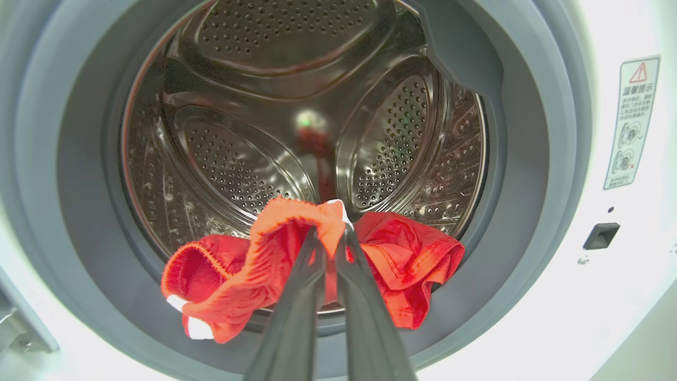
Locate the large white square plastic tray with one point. can't see any large white square plastic tray
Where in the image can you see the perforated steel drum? (238, 148)
